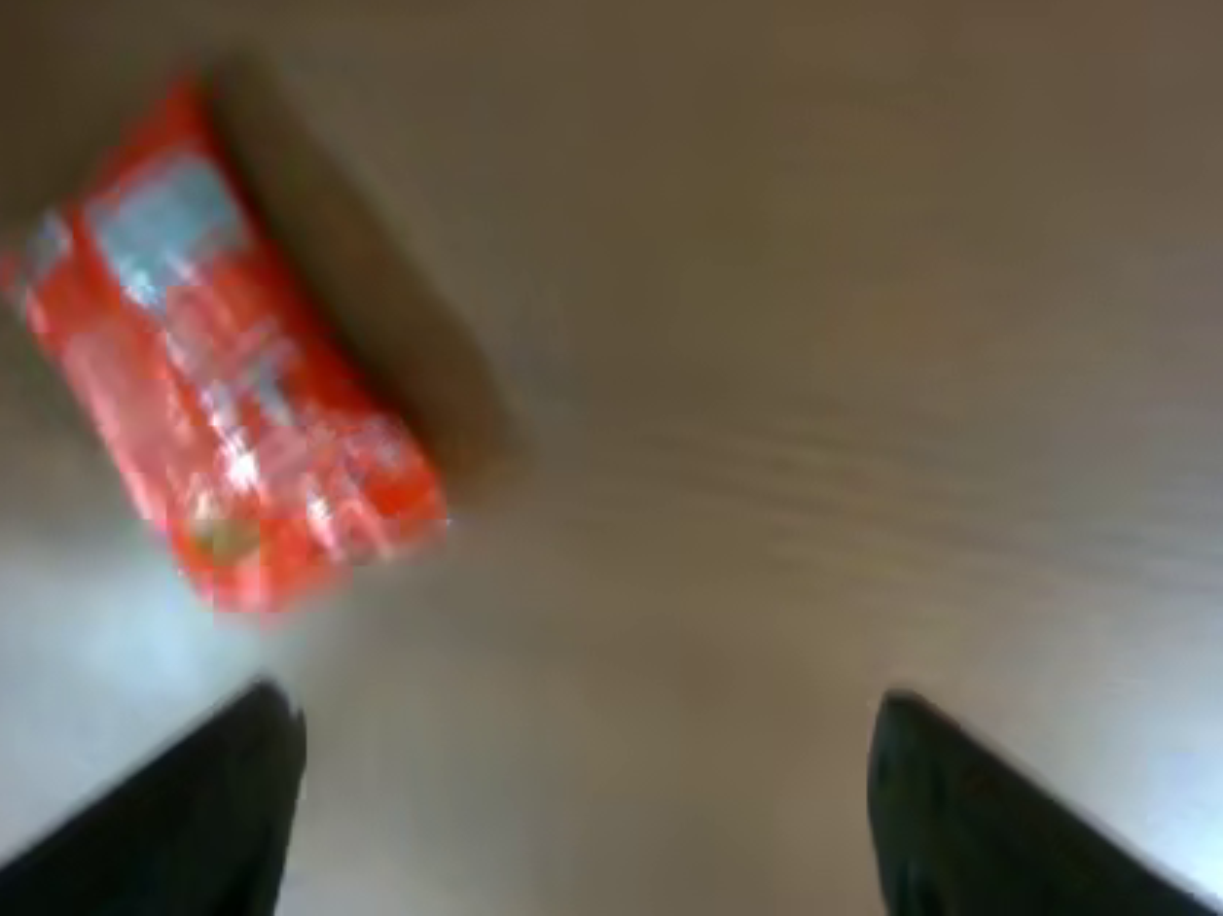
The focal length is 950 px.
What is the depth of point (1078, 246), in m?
0.235
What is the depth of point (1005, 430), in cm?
25.0
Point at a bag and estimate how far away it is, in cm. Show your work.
Location: (278, 476)
Edge pixels: (93, 179), (336, 571)
Size in pixels = √((336 - 93)² + (571 - 179)²) = 461 px
Real size ≈ 15.2 cm
Distance from the camera = focal length × real size / size in pixels = 950 × 15.2 / 461 = 31.3 cm
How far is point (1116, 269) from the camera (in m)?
0.233
